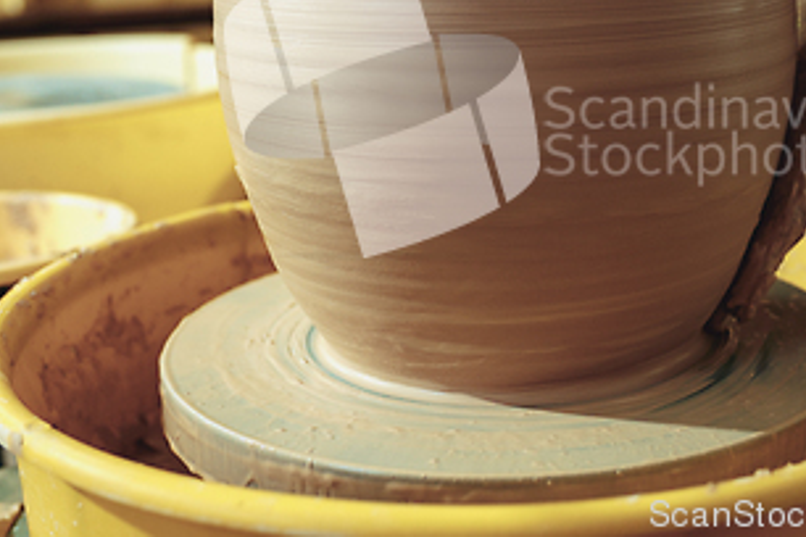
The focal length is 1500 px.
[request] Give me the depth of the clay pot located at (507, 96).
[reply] About 59.3 centimetres
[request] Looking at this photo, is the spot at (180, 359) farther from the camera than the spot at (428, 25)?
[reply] Yes
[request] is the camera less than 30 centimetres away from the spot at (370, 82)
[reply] No
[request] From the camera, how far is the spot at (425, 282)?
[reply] About 62.6 centimetres
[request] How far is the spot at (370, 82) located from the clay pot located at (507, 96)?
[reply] About 5.5 centimetres
